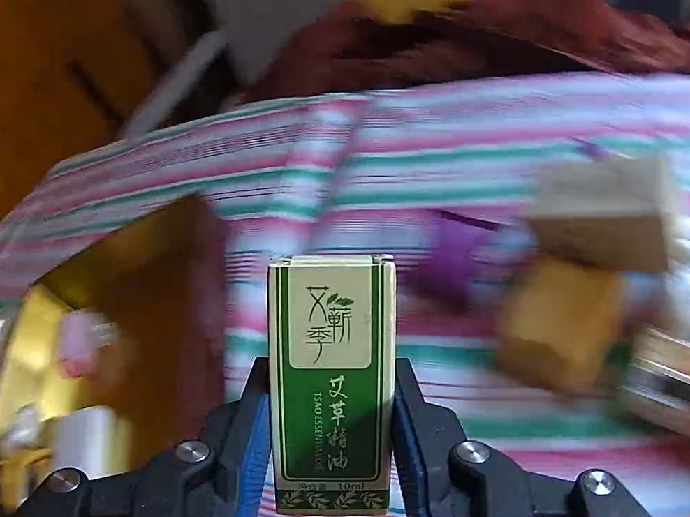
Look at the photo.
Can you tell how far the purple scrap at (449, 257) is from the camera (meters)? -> 0.262
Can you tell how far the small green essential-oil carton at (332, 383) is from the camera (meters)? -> 0.102
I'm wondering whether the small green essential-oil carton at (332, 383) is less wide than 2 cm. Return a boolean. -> False
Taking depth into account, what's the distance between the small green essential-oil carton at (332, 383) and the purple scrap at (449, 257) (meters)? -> 0.179
